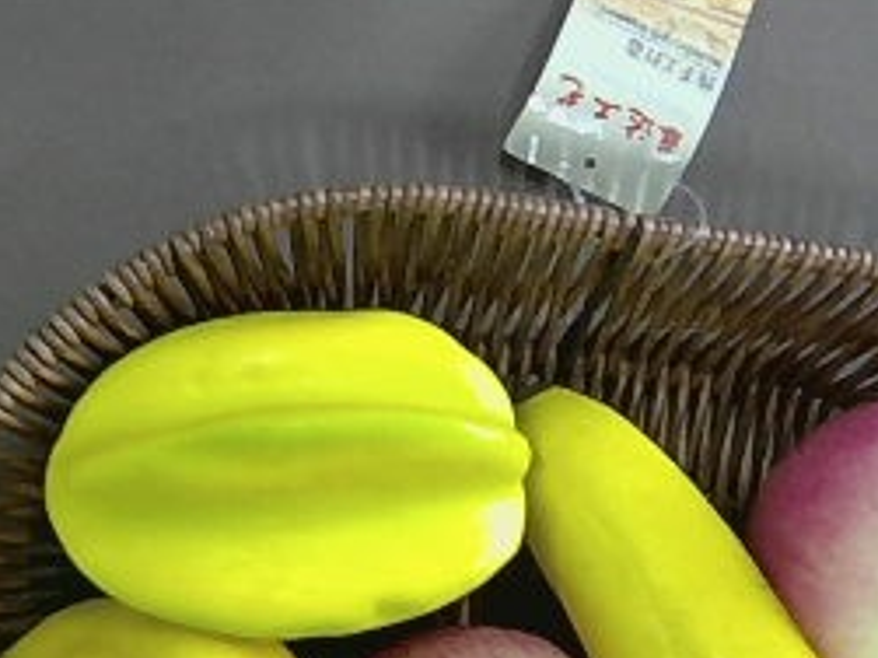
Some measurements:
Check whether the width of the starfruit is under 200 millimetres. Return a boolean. true
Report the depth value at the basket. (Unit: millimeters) 387 millimetres
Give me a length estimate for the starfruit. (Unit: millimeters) 100 millimetres
